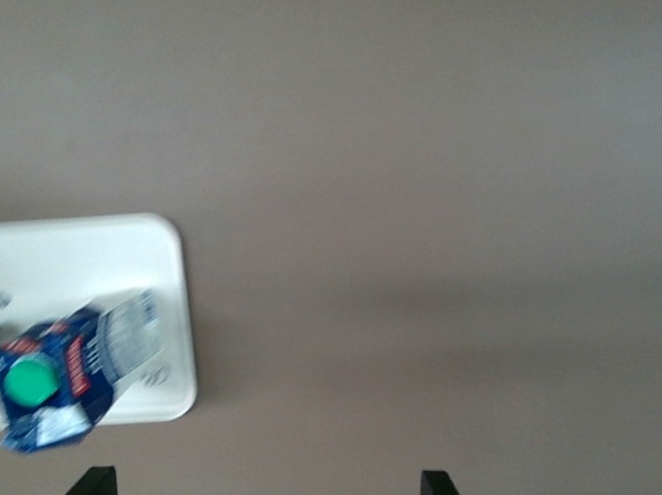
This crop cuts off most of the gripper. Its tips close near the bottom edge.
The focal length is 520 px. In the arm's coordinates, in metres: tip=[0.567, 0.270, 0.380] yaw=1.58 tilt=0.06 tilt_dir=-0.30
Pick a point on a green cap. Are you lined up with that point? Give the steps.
Green cap: pixel (31, 381)
Spot straight below the gripper: (301, 290)
Gap right in the image ≈ -0.191 m
Gap up in the image ≈ -0.034 m
Image right, in the arm's axes = (cos(yaw), sin(yaw)) = (cos(1.58), sin(1.58)) = (-0.009, 1.000)
Image up, in the arm's axes = (-sin(yaw), cos(yaw)) = (-1.000, -0.009)
Move = gap right × image right + gap up × image up = -0.191 × (-0.009, 1.000) + (-0.034) × (-1.000, -0.009) = (0.036, -0.191) m
New position = tip + move = (0.567, 0.270) + (0.036, -0.191) = (0.603, 0.079) m
Length of the move = √(0.036² + (-0.191)²) = 0.194 m
Lined up (within 0.02 m)? 0.194 ≥ 0.02, so no
